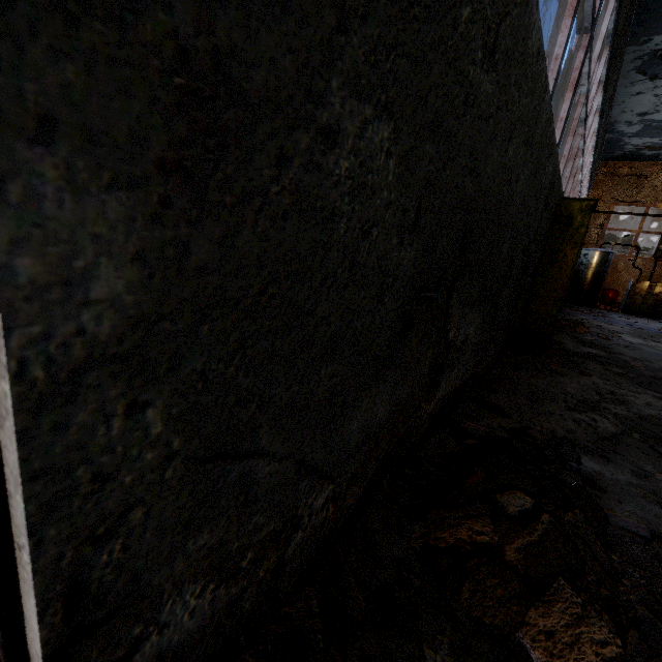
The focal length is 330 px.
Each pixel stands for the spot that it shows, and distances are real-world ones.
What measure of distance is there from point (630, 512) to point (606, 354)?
5555 millimetres

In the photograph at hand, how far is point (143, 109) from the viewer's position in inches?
17.5

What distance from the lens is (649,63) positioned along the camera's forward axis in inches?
340

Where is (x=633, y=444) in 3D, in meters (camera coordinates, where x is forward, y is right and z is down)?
(2.90, 2.65, 0.99)

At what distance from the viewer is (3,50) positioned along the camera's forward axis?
1.10ft

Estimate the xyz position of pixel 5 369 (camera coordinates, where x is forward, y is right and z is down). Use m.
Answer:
(0.41, -0.40, 0.05)

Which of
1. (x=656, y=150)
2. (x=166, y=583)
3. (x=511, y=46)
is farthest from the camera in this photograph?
(x=656, y=150)

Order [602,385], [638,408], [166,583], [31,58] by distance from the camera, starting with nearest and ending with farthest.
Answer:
1. [31,58]
2. [166,583]
3. [638,408]
4. [602,385]

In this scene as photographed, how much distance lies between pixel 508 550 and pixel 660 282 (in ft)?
68.1

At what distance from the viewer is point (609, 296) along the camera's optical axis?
16.0 m

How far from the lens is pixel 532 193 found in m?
3.08

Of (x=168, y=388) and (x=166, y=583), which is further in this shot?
(x=166, y=583)

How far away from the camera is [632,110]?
1105 cm

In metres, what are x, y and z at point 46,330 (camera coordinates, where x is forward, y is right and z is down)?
(0.43, -0.37, 0.00)

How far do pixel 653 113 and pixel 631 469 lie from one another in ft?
48.0

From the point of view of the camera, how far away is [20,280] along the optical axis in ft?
1.29

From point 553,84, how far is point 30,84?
363 cm

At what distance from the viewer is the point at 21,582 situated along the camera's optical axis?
56 centimetres

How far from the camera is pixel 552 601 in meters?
1.24

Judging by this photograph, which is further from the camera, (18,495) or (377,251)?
(377,251)

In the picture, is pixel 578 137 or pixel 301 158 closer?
pixel 301 158

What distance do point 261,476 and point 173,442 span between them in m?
0.33

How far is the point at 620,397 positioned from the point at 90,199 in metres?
5.35
